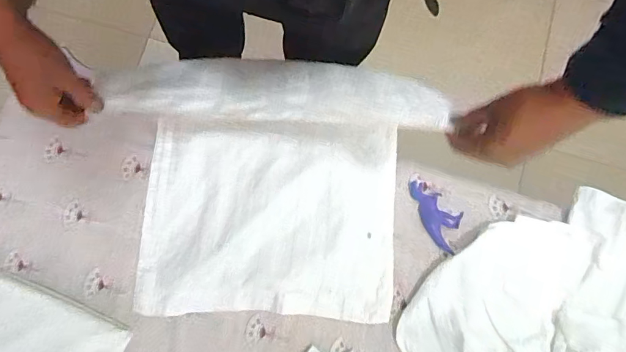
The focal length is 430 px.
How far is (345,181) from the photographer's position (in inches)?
31.59

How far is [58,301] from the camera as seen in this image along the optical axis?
0.734 metres

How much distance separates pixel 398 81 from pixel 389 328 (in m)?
0.440

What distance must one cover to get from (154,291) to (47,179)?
0.944ft

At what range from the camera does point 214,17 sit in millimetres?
858

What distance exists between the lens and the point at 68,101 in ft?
1.571

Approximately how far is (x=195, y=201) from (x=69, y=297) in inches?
10.96

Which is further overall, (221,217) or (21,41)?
(221,217)

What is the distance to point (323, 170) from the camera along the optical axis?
79.9cm

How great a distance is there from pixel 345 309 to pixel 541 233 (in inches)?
14.83

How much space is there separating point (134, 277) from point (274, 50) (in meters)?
0.543

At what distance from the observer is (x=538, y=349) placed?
750 millimetres

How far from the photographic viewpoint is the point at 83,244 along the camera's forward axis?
75.7 cm

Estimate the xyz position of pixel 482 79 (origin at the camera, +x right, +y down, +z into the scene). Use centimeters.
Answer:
(20.2, -11.7, 53.7)

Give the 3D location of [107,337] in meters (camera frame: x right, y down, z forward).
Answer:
(-0.340, 0.265, 0.699)

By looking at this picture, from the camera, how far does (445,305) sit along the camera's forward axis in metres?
0.771

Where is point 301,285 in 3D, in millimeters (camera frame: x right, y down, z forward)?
(-23, 189, 770)

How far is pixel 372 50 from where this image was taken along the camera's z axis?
752 millimetres

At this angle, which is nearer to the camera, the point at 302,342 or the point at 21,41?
the point at 21,41

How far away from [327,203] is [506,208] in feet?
1.081
